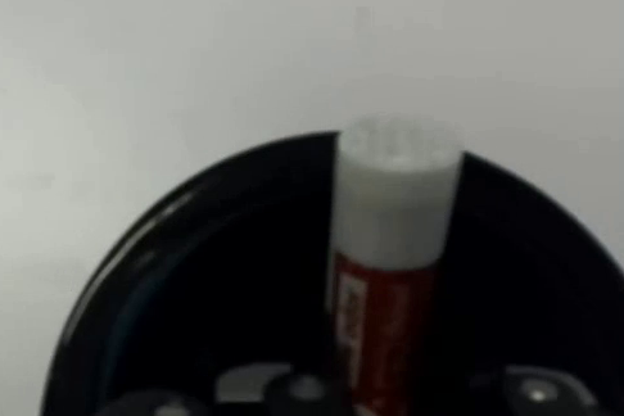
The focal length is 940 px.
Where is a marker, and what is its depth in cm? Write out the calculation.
Pixel: (396, 150)
Endpoints: (328, 278), (432, 293)
Apparent size = sqrt((432 - 328)^2 + (293 - 278)^2) = 105 px
Physical size: about 1.7 cm
Depth = focal length * physical size / apparent size = 940 * 1.7 / 105 = 15.2 cm
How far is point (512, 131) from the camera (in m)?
0.26
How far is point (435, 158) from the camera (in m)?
0.14
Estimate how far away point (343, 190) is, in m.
0.14
